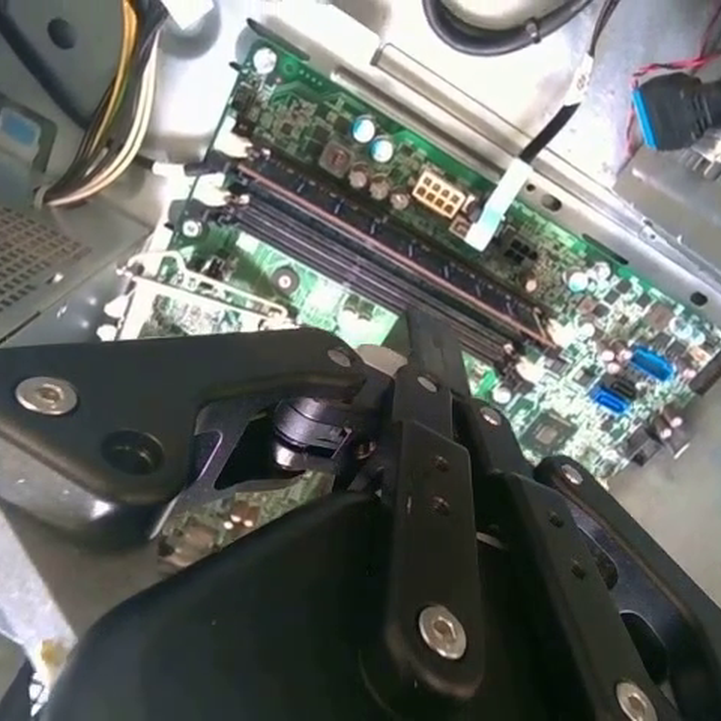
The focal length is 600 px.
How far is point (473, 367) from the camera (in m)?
0.276
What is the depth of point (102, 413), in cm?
7.2
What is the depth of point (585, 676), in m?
0.064
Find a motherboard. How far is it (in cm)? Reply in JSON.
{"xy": [331, 221], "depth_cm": 21.4}
